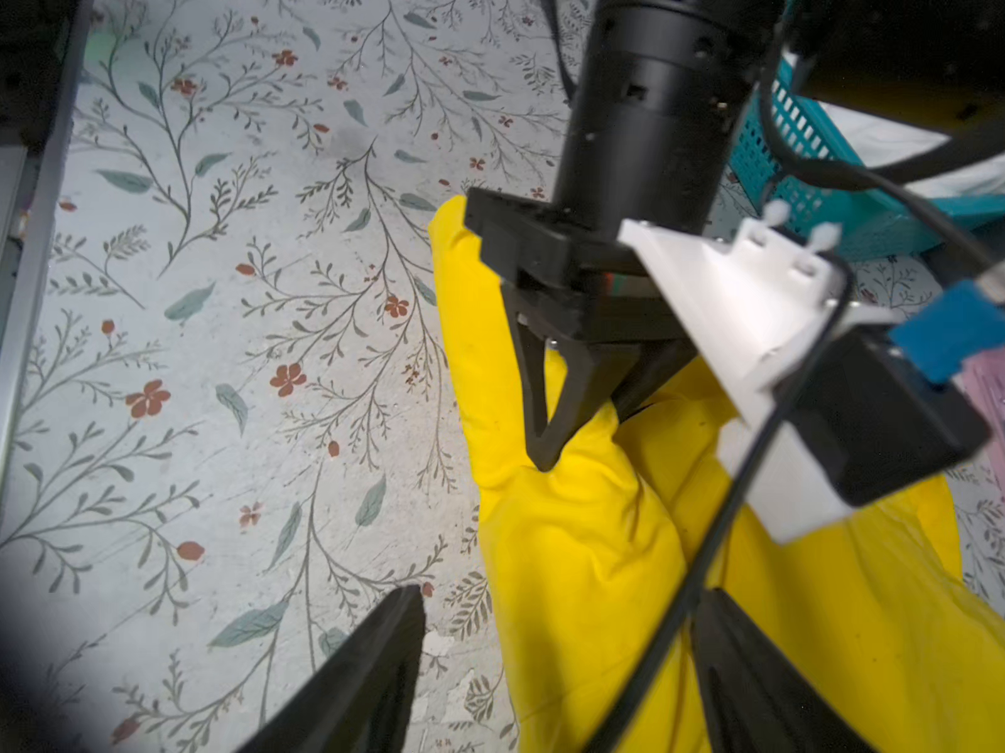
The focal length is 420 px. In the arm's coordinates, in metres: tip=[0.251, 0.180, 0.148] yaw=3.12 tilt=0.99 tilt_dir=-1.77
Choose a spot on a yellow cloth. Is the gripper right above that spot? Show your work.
Yellow cloth: pixel (597, 554)
Going straight down, the gripper lands at: (514, 613)
Offset right in the image ≈ 0.024 m
Offset up in the image ≈ 0.018 m
Image right, in the arm's axes = (cos(yaw), sin(yaw)) = (cos(3.12), sin(3.12)) = (-1.000, 0.022)
Image up, in the arm's axes = (-sin(yaw), cos(yaw)) = (-0.022, -1.000)
Move = offset right · image right + offset up · image up = 0.024 · (-1.000, 0.022) + 0.018 · (-0.022, -1.000) = (-0.024, -0.017) m
Goal = tip + move = (0.251, 0.180) + (-0.024, -0.017) = (0.227, 0.163) m
Distance to move = √((-0.024)² + (-0.017)²) = 0.029 m
Lined up (within 0.02 m)? 0.029 ≥ 0.02, so no
